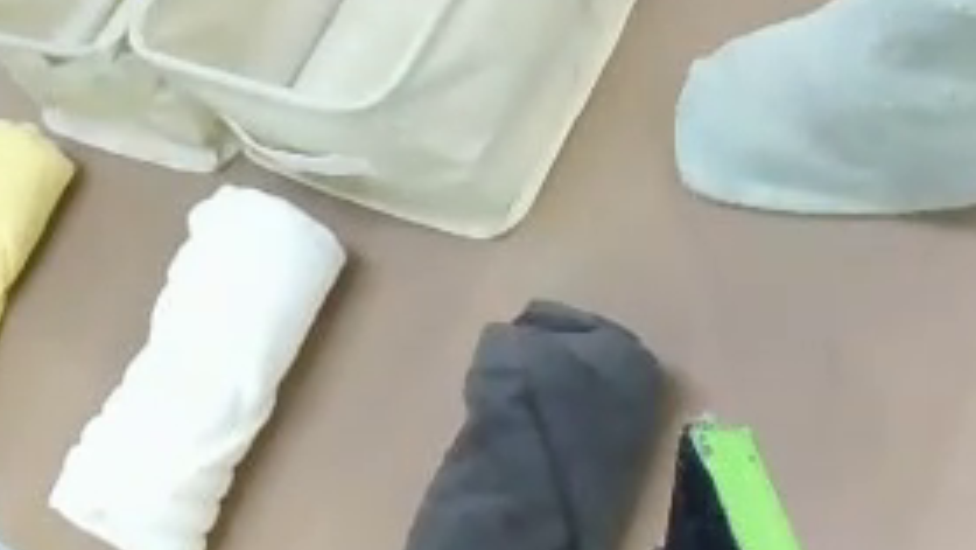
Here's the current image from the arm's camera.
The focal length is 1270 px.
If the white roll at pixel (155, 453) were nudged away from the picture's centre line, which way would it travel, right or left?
Left.

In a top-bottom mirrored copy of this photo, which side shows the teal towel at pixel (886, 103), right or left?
Right.

